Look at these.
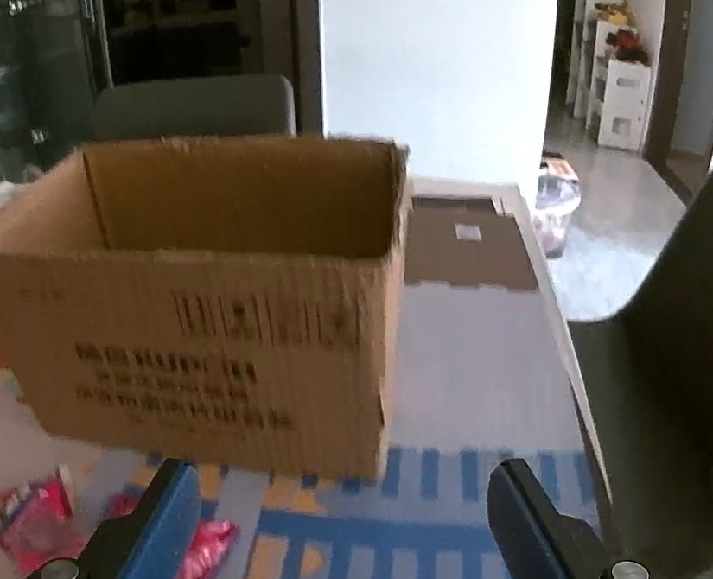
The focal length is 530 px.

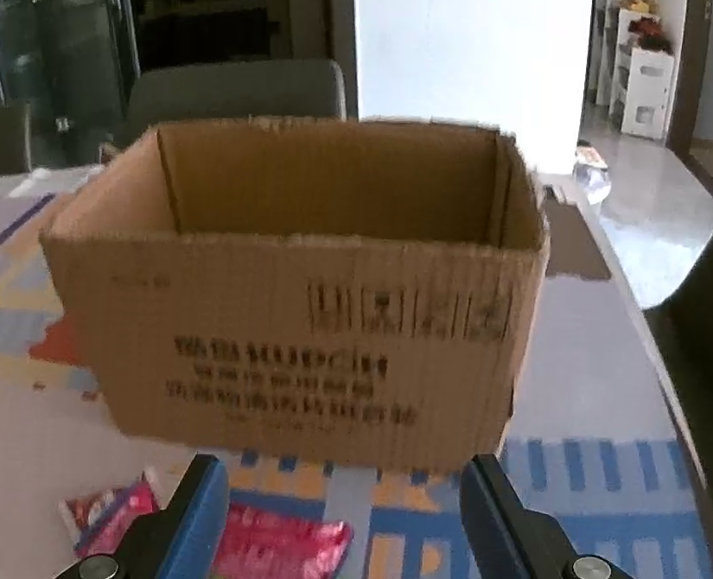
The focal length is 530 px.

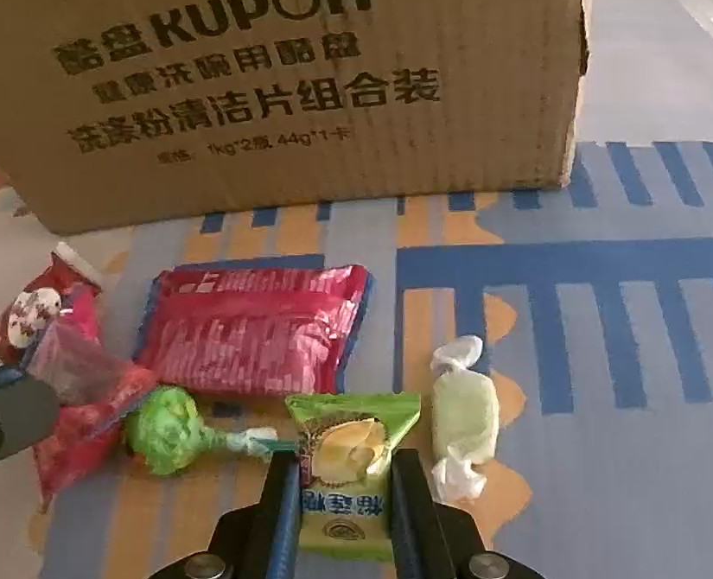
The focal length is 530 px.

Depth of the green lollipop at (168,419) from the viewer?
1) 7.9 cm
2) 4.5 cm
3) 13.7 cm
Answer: 3) 13.7 cm
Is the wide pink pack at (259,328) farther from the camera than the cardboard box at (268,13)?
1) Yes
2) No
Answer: 1) Yes
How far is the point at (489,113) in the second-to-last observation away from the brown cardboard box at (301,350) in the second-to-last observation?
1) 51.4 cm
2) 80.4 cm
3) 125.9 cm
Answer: 3) 125.9 cm
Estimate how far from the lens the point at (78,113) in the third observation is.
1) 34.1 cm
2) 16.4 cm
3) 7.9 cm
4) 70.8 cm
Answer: 2) 16.4 cm
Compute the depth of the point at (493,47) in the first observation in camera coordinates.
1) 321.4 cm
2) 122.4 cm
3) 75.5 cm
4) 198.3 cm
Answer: 2) 122.4 cm
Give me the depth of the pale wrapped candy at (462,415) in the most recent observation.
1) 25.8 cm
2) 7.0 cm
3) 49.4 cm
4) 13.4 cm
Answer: 4) 13.4 cm
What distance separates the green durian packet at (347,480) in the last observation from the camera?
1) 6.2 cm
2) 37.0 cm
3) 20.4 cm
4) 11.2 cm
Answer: 4) 11.2 cm
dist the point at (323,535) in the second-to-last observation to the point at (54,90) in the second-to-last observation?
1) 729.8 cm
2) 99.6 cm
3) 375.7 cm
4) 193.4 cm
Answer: 4) 193.4 cm
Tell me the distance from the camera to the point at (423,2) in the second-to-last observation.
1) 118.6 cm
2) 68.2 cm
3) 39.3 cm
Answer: 1) 118.6 cm
